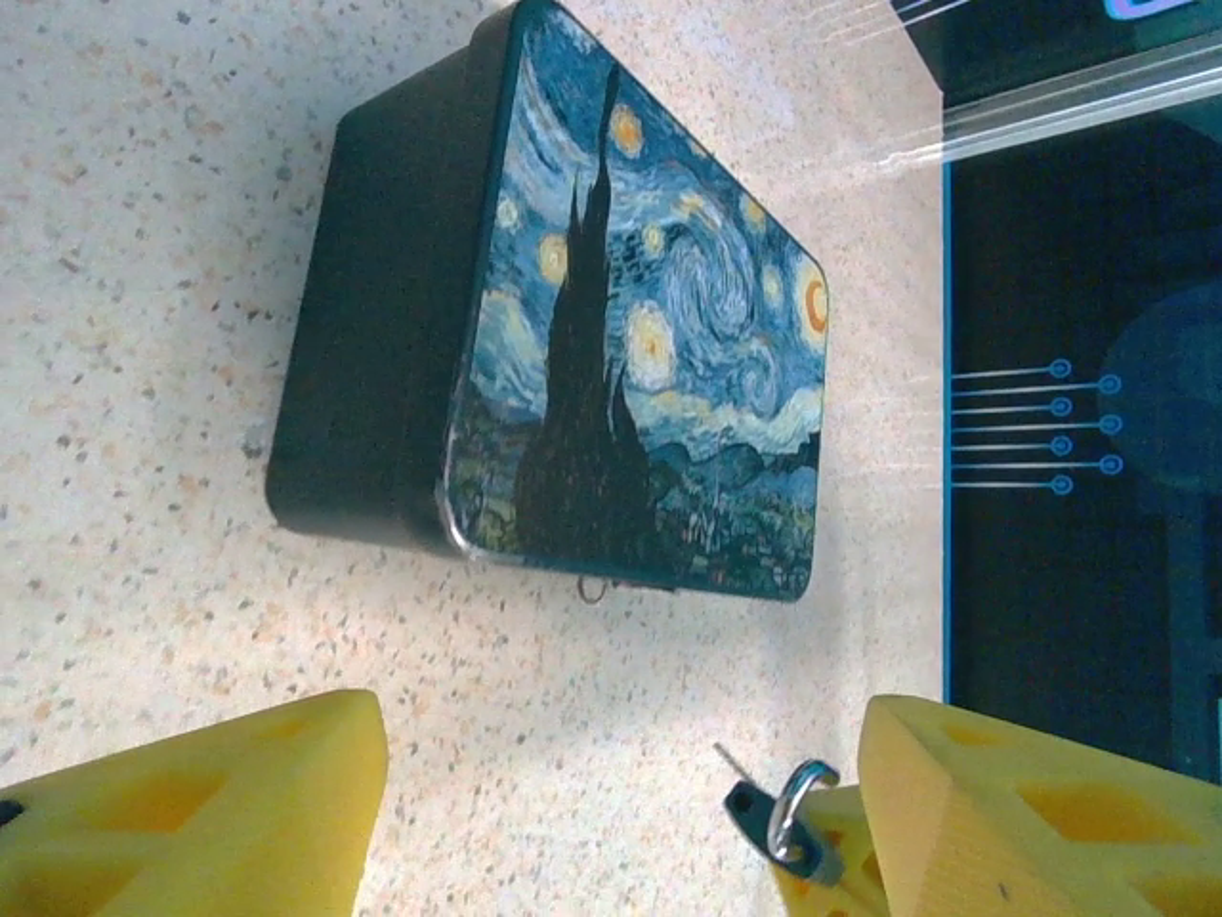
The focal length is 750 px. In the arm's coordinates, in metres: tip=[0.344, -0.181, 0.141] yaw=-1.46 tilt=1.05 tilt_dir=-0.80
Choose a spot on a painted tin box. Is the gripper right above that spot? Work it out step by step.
Painted tin box: pixel (562, 342)
Going straight down, the gripper lands at: (173, 632)
Gap right in the picture ~ 0.049 m
Gap up in the picture ~ 0.066 m
Picture right, in the arm's axes = (cos(yaw), sin(yaw)) = (cos(-1.46), sin(-1.46)) = (0.111, -0.994)
Picture up, in the arm's axes = (-sin(yaw), cos(yaw)) = (0.994, 0.111)
Move = gap right * picture right + gap up * picture up = 0.049 * (0.111, -0.994) + 0.066 * (0.994, 0.111) = (0.071, -0.041) m
Goal = tip + move = (0.344, -0.181) + (0.071, -0.041) = (0.415, -0.222) m
Distance to move = sqrt(0.071**2 + (-0.041)**2) = 0.082 m
Lined up (within 0.02 m)? 0.082 >= 0.02, so no
